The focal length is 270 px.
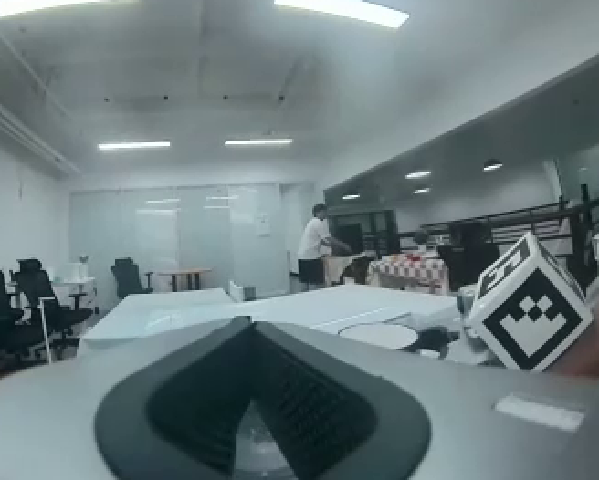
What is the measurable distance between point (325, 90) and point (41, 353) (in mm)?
6082

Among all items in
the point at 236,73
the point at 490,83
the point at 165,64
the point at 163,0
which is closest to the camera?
the point at 163,0

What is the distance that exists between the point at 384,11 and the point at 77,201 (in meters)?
6.081

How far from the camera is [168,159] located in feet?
17.066

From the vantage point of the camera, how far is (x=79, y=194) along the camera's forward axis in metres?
4.523

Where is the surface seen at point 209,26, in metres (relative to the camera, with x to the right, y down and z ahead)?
(-1.051, -2.637, 2.640)

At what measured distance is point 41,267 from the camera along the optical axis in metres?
2.562

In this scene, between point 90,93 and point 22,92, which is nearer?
point 22,92

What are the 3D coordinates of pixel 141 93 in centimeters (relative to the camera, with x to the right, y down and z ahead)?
(-268.4, -247.1, 378.3)

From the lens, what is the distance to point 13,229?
110.73 inches

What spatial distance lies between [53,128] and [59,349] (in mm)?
4088

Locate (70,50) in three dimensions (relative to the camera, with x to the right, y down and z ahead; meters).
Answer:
(-2.973, -2.424, 2.282)

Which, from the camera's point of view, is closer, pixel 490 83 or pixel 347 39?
pixel 490 83

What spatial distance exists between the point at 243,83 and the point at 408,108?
2727 mm

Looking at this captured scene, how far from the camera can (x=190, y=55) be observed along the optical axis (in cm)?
313.8

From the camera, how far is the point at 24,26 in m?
1.601

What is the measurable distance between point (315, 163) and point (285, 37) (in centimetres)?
334.9

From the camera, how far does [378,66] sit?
154.38 inches

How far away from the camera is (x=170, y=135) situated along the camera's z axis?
5.167m

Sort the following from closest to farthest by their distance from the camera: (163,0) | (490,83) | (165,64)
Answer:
(163,0), (490,83), (165,64)

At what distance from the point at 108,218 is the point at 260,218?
10.445 feet

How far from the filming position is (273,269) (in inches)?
230.18

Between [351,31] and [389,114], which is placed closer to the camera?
[351,31]
